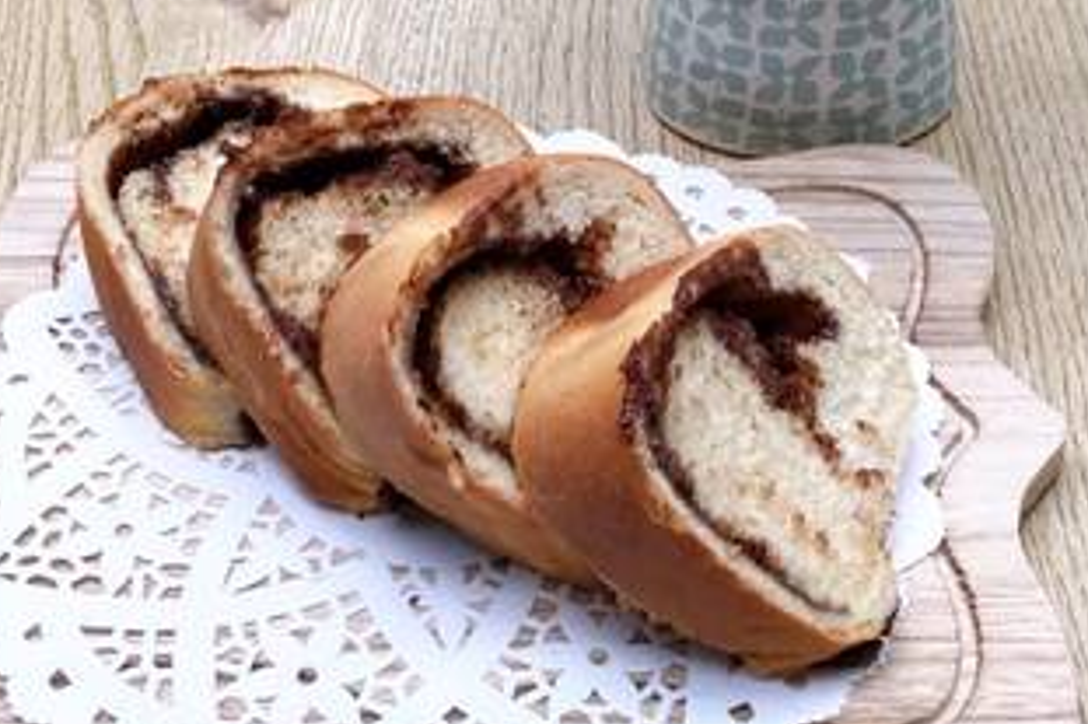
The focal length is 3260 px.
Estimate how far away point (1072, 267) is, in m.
0.759
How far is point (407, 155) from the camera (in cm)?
72.3
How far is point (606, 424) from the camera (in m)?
0.624
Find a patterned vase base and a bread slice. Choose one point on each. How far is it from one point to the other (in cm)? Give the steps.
Patterned vase base: pixel (802, 12), depth ~ 77.5 cm
Bread slice: pixel (729, 445), depth ~ 65.1 cm
Difference in the image plane ~ 8.9 cm
Depth difference = 77.5 - 65.1 = 12.4 cm
Distance = sqrt(difference in the image plane**2 + depth difference**2) = sqrt(8.9**2 + 12.4**2) = 15.3 cm
